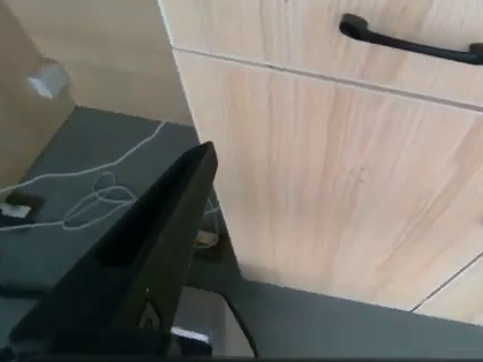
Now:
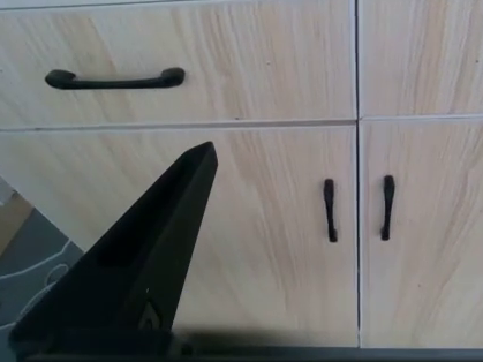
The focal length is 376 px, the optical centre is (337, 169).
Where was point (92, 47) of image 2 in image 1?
[411, 1]
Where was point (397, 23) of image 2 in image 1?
out of view
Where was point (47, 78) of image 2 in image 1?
[342, 22]
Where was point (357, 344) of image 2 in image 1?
[412, 309]
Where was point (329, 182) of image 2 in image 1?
out of view
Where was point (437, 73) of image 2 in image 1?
out of view
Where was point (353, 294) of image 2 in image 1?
[452, 270]
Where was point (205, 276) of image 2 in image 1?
[322, 229]
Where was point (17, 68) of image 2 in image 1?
[303, 2]
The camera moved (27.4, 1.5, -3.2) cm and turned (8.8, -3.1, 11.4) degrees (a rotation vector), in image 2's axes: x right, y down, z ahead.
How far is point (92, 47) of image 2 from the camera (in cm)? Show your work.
Match in image 1: (411, 1)
Lens distortion: small
With the camera's turn undone = (411, 1) rotated by (-8.8, 3.1, -11.4) degrees = (400, 52)
Shift in x = 400 - 92 = 308 px
Pixels from centre = 400 - 337 = 63 px
Depth = (focal length · move right - pixels from centre · move ahead) / shift = (376 · 27.4 - 63 · (-3.2)) / 308 = (10302.4 - (-201.6)) / 308 = 10504 / 308 = 34.1 cm
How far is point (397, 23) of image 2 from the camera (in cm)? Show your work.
Match in image 1: out of view, so can't triangulate
Estimated depth ≈ 32.8 cm
